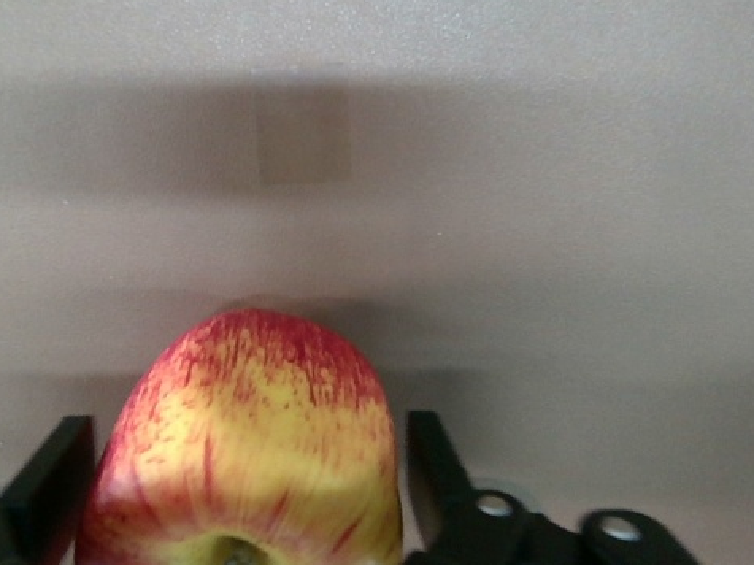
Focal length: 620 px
can see the apple: Yes
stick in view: No
